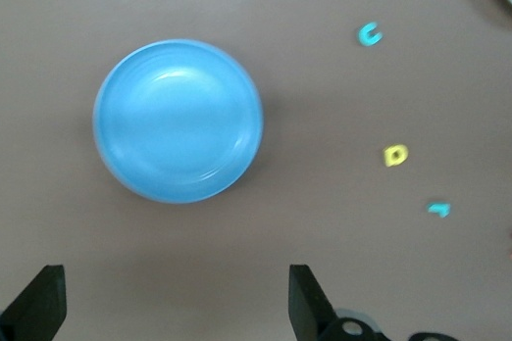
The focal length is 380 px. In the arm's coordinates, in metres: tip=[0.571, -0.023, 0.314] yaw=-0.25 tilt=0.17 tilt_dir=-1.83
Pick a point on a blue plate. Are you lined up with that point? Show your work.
Blue plate: pixel (178, 113)
Spot straight below the gripper: (193, 115)
Gap right in the picture ~ -0.019 m
Gap up in the picture ~ 0.003 m
Picture right, in the arm's axes = (cos(yaw), sin(yaw)) = (cos(-0.25), sin(-0.25)) = (0.969, -0.247)
Picture up, in the arm's axes = (-sin(yaw), cos(yaw)) = (0.247, 0.969)
Move = gap right * picture right + gap up * picture up = -0.019 * (0.969, -0.247) + 0.003 * (0.247, 0.969) = (-0.018, 0.008) m
New position = tip + move = (0.571, -0.023) + (-0.018, 0.008) = (0.553, -0.015) m
Distance to move = sqrt((-0.018)**2 + 0.008**2) = 0.01970 m
Lined up (within 0.02 m)? 0.01970 < 0.02, so yes
